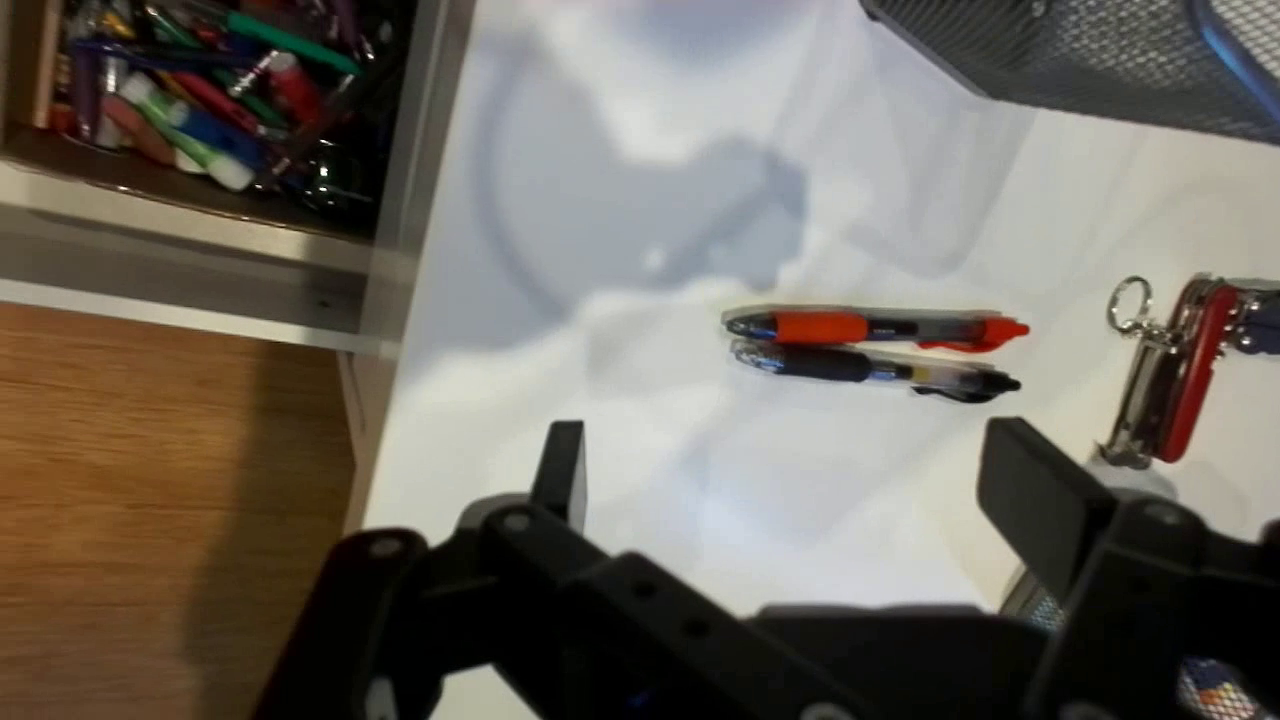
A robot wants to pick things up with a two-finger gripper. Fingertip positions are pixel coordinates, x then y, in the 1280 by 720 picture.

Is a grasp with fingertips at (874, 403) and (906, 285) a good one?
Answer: Yes

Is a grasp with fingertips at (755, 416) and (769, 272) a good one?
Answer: No

